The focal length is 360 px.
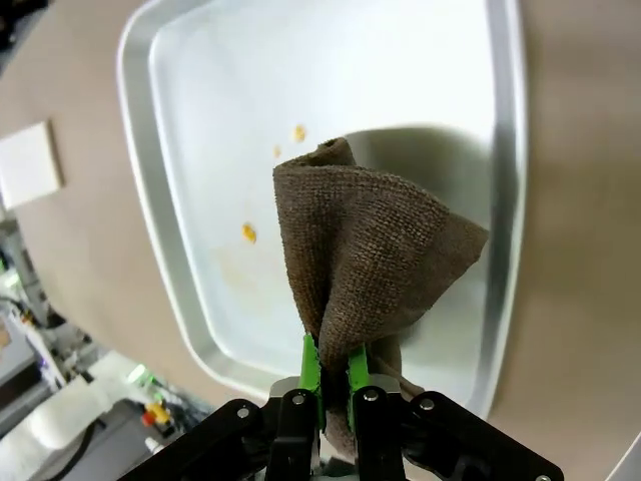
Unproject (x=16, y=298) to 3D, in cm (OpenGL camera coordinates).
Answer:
(-180.5, -30.4, -162.5)

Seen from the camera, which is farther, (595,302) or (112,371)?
(112,371)

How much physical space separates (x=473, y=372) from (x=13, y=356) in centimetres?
586.1

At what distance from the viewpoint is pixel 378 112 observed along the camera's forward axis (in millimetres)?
201

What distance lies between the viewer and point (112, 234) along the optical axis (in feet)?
1.392

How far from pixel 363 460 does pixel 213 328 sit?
0.320m

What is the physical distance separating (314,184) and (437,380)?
0.206 m

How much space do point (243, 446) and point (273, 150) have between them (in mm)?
200

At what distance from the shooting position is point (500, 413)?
0.241 meters

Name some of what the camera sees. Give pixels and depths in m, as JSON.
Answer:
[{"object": "cloth", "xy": [370, 241], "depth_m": 0.112}]

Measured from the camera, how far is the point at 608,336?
6.91 inches

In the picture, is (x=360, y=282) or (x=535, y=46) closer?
(x=360, y=282)

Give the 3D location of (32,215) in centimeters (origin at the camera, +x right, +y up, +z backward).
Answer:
(-62.5, 6.8, -62.0)

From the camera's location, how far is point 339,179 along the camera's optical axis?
0.378ft

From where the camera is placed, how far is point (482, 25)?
15.1 centimetres

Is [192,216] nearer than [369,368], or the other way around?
[369,368]

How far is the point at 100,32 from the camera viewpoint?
294 millimetres

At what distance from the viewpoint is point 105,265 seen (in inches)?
18.72
